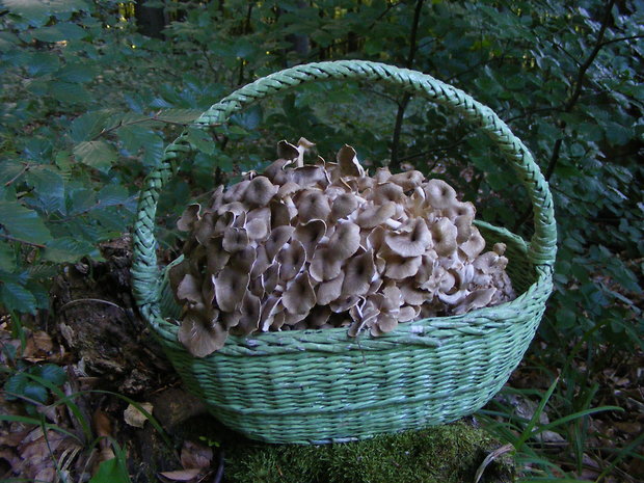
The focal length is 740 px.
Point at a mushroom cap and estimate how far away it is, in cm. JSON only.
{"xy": [200, 334], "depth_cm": 75.0}
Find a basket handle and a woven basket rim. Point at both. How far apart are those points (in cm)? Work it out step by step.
Basket handle: pixel (344, 73), depth ≈ 82.8 cm
Woven basket rim: pixel (402, 329), depth ≈ 76.4 cm
Gap in the image plane ≈ 28.6 cm
Depth gap = 82.8 − 76.4 = 6.4 cm
Total distance = √(gap in the image plane² + depth gap²) = √(28.6² + 6.4²) = 29.3 cm
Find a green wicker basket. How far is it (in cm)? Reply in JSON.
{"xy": [344, 363], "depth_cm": 76.5}
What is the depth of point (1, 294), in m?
0.771
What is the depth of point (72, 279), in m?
1.045
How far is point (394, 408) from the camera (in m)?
0.838
